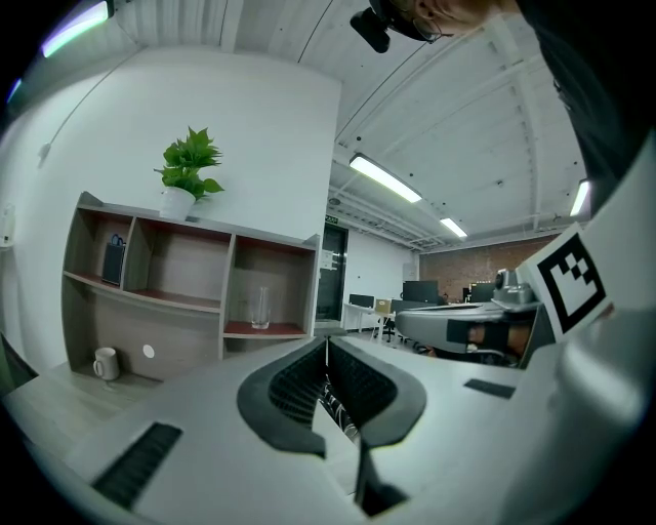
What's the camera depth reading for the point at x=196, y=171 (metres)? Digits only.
0.37
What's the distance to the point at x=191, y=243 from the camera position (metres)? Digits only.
0.42
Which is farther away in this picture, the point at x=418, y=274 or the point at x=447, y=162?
point at x=418, y=274
